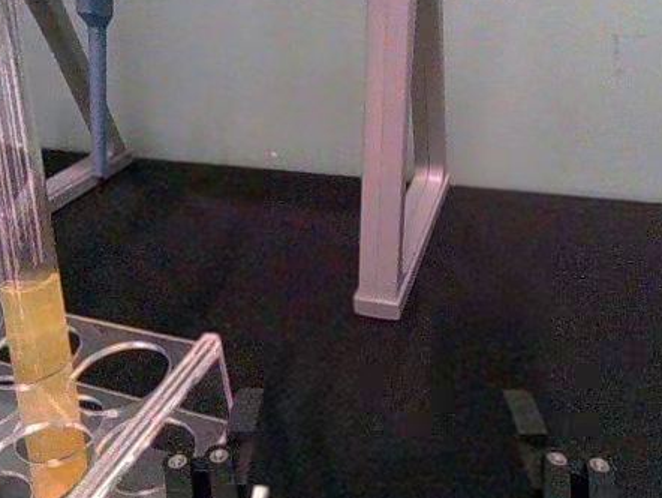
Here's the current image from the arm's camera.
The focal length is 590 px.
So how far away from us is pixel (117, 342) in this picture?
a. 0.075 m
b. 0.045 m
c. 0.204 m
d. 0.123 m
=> c.
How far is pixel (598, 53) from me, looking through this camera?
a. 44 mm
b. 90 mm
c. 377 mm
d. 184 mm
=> c.
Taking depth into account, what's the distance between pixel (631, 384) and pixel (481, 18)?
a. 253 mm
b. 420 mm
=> a.
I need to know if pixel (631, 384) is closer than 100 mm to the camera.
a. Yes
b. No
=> b.
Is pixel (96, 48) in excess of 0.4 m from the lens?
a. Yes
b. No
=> b.
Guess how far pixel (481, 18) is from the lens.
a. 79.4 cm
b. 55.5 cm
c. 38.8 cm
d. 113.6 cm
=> c.
